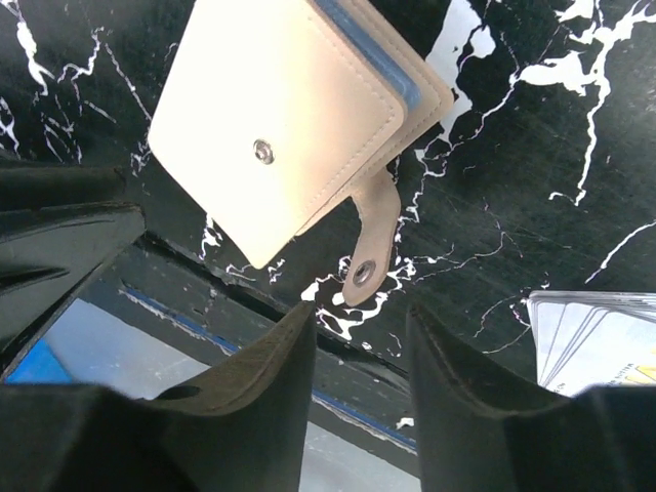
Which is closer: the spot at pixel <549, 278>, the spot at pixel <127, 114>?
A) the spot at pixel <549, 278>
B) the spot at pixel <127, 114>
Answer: A)
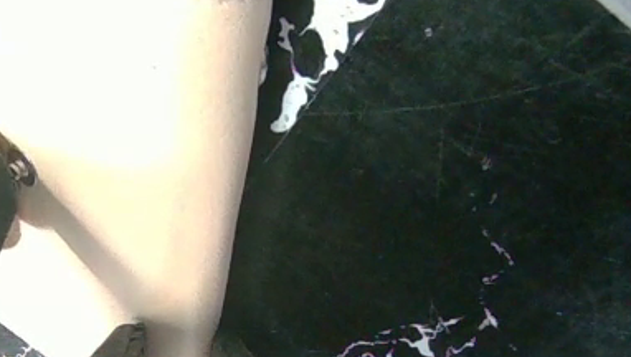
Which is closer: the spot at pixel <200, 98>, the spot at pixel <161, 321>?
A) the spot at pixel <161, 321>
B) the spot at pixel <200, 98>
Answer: B)
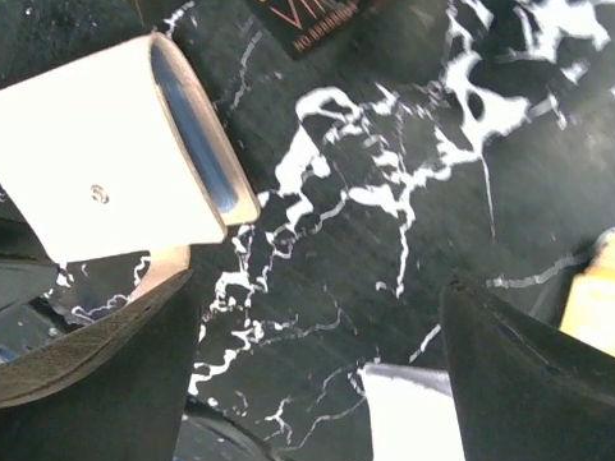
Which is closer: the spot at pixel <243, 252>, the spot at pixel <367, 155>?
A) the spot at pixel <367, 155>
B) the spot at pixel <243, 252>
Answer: A)
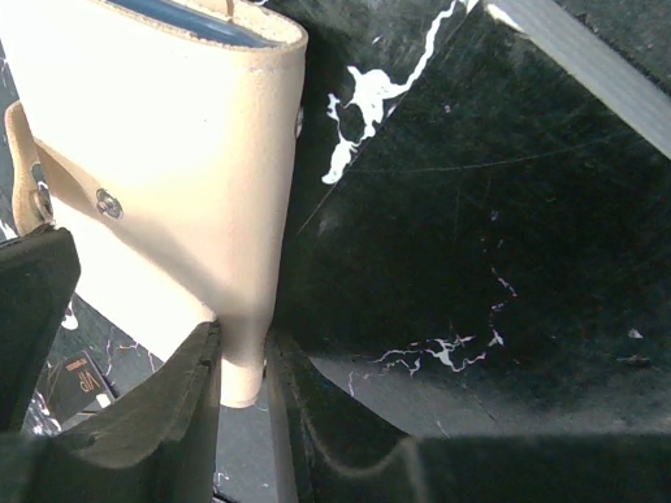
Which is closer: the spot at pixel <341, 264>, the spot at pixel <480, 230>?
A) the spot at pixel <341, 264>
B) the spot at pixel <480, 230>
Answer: B)
